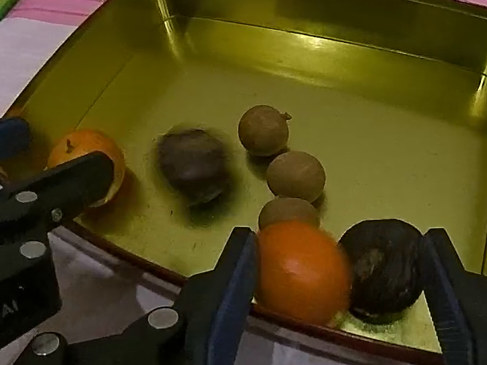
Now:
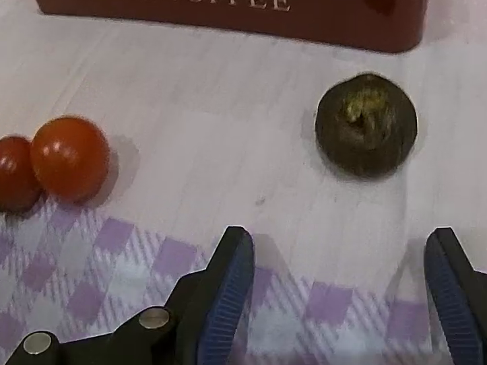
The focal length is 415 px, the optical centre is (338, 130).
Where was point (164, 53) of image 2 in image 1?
hidden
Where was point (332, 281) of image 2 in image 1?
out of view
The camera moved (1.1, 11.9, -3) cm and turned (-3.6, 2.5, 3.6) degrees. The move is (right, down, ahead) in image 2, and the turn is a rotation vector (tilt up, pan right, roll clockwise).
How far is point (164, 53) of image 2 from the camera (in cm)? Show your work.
In image 1: hidden, so can't triangulate
Depth by eye ≈ 17.5 cm
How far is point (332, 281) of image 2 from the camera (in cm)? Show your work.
In image 1: out of view, so can't triangulate
Depth by eye ≈ 11.8 cm
